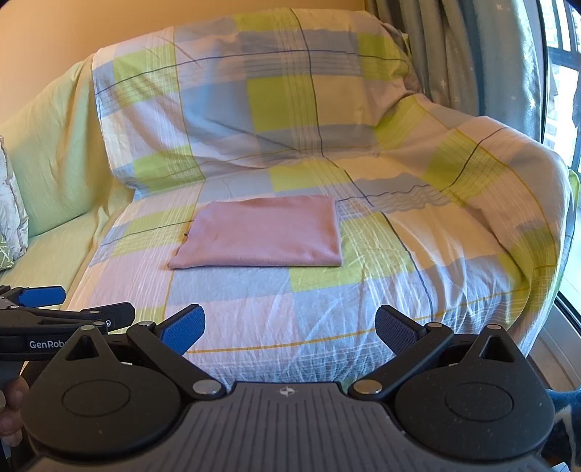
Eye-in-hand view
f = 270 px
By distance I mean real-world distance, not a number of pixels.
1. How far is the point at 415,223 from the point at 336,101?
approx. 43.0 centimeters
2. How far is the point at 476,259 from the point at 311,341?
approx. 27.5 centimeters
3. How far is the point at 441,291 from the point at 232,28?
approx. 72.9 centimeters
4. How far is the point at 311,341 from where the picture was taken?
approx. 29.1 centimeters
5. Could you estimate how far the point at 415,223 is from the camera?
approx. 41.3 centimeters
6. From the camera, how far is the point at 441,291?
approx. 30.9 centimeters
7. The point at 336,101 or the point at 476,259: which one is farther away from the camera?
the point at 336,101
8. is the point at 378,435 closer than 8 centimeters to the camera
Return a boolean.
true
